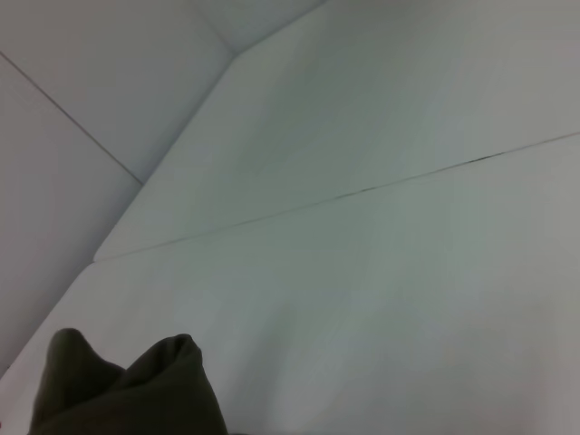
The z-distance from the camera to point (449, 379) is 321mm.
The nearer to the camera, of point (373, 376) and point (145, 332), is point (373, 376).
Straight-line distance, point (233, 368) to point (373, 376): 147mm.
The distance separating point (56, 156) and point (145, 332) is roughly 483mm.
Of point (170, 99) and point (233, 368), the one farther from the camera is point (170, 99).
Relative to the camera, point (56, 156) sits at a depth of 958mm.
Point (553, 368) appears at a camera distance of 286mm.
